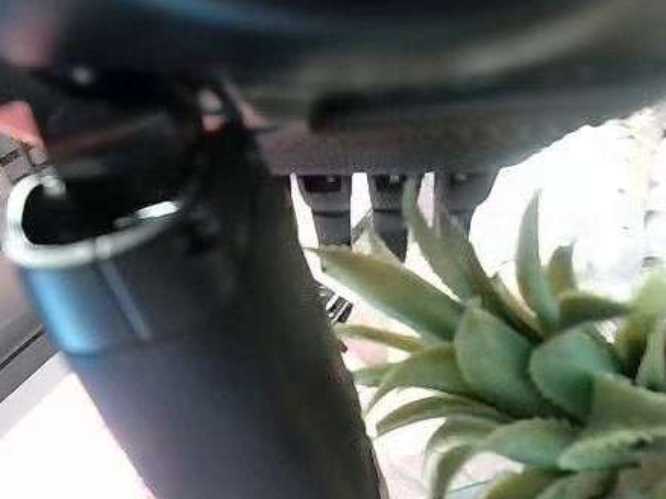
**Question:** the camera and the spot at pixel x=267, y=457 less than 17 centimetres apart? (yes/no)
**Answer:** Yes.

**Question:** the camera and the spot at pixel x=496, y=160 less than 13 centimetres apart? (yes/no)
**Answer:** Yes.

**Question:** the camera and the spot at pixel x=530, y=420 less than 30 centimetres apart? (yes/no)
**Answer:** Yes.

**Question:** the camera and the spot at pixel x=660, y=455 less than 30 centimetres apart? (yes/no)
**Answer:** Yes.

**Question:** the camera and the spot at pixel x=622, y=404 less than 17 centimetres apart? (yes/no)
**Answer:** Yes.

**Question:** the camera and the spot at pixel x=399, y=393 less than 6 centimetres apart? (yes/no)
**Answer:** No.

